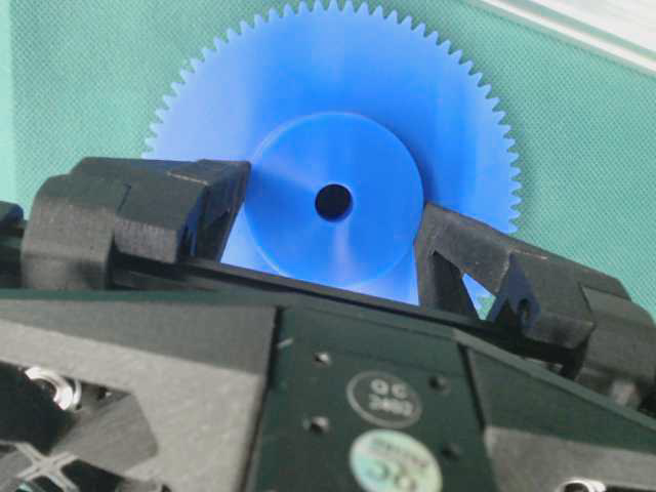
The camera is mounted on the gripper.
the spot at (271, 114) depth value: 19.8 centimeters.
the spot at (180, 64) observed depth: 20.4 centimeters.
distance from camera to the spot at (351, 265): 19.9 centimeters.
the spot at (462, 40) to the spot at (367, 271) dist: 7.6 centimeters.
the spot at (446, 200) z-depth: 20.5 centimeters.
